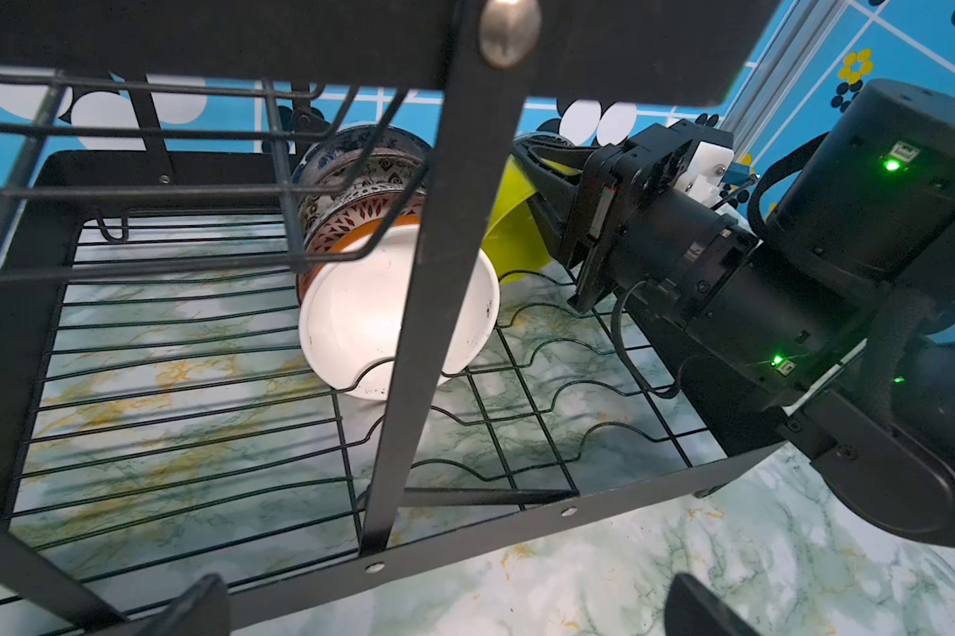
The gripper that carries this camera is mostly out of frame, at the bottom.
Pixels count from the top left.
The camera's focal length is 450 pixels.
> What advance is still needed to bring the fingertips level with the white bowl at (353,303)? Use a full sentence.
Ignoring sideways offset, the white bowl at (353,303) is ahead of the fingertips along the gripper's axis by 20.6 cm.
> Does the white bowl at (353,303) lie left or right of the jaws? Use a full sentence.
The side of the gripper that the white bowl at (353,303) is on is the left.
